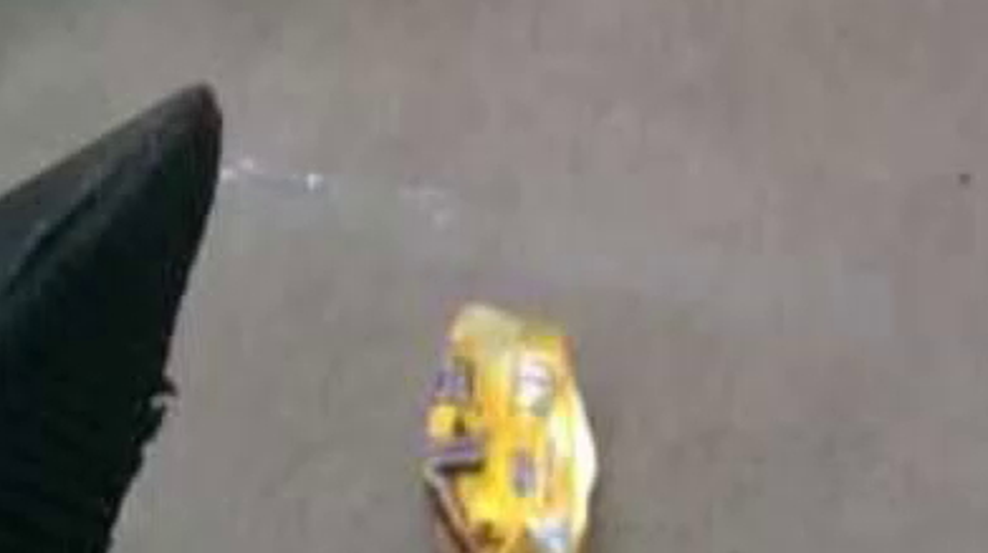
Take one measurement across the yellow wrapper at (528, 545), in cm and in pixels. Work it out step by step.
Actual size ≈ 6.6 cm
Edges: (433, 536), (581, 550)
Size in the image = sqrt((581 - 433)^2 + (550 - 536)^2) = 149 px
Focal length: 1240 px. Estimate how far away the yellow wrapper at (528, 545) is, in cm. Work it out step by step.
Distance from the camera = focal length * actual size / size in the image = 1240 * 6.6 / 149 = 54.9 cm
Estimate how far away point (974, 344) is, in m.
0.65
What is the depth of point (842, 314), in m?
0.67
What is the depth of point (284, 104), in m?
0.85
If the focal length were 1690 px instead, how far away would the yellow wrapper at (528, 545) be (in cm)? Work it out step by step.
Distance from the camera = focal length * actual size / size in the image = 1690 * 6.6 / 149 = 74.9 cm
